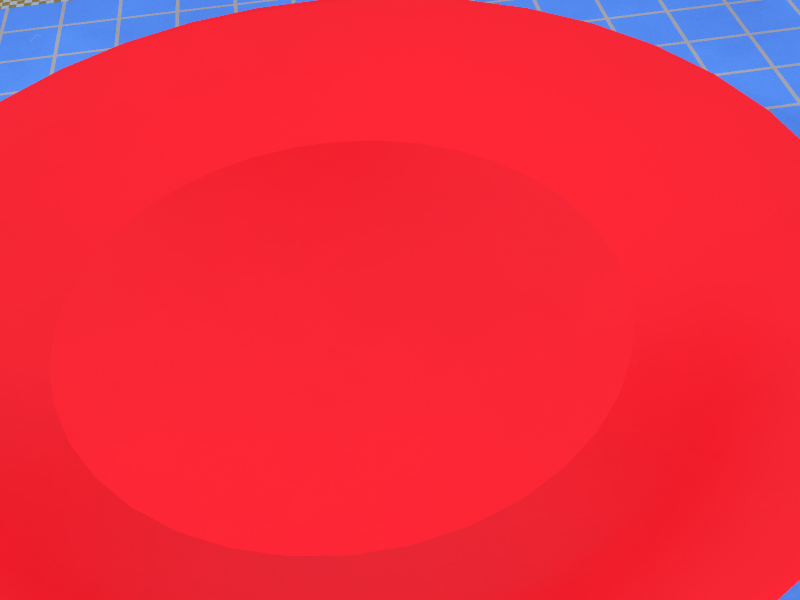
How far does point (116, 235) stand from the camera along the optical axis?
0.877 feet

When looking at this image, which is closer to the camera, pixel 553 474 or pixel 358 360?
pixel 553 474

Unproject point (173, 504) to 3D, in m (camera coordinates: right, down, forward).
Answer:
(-0.043, 0.039, 0.207)

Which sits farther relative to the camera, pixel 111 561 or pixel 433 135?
pixel 433 135

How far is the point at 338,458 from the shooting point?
0.213m

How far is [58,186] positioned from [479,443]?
0.131 metres

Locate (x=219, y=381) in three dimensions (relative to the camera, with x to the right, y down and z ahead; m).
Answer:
(-0.038, 0.017, 0.230)

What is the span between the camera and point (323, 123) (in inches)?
11.56

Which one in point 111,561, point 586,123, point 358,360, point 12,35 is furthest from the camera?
point 12,35

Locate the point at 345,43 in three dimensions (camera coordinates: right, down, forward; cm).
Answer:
(-1.5, -7.3, 30.6)

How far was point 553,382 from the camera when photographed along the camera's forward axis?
0.224 metres

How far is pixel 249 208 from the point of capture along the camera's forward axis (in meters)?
0.272

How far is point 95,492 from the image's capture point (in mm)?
209

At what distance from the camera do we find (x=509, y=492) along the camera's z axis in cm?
20.4

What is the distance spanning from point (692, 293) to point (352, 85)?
0.116 metres

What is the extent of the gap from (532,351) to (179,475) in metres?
0.078

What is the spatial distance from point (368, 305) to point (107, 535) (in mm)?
77

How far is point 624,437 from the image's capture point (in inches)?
8.26

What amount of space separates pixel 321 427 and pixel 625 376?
0.064 metres

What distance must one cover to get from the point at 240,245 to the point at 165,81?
64mm

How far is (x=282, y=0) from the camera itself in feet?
1.175

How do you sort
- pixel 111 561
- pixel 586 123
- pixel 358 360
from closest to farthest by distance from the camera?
pixel 111 561, pixel 358 360, pixel 586 123

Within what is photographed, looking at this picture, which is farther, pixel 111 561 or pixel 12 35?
pixel 12 35
